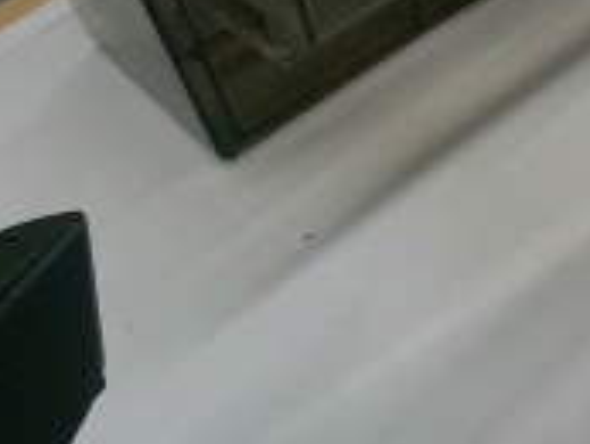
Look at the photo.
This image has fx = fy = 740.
I'd like to know the distance between the surface at <298, 87> and the surface at <69, 247>.
Options: 7 centimetres | 15 centimetres
Answer: 15 centimetres
Looking at this photo, what's the depth of the surface at <93, 80>?
Options: 19 centimetres | 32 centimetres
Answer: 32 centimetres
in the picture how much farther away the surface at <298, 87> is than the surface at <69, 247>
Options: 14 centimetres | 7 centimetres
Answer: 14 centimetres
Which is further into the scene, the surface at <274, 15> or the surface at <383, 353>?
Options: the surface at <274, 15> | the surface at <383, 353>
Answer: the surface at <383, 353>
I'd like the distance from the camera to the surface at <254, 315>.
Options: 63 centimetres | 19 centimetres | 35 centimetres | 10 centimetres
Answer: 19 centimetres
From the camera's point of view, is the surface at <561, 353> more than 10 centimetres away?
Options: Yes | No
Answer: Yes
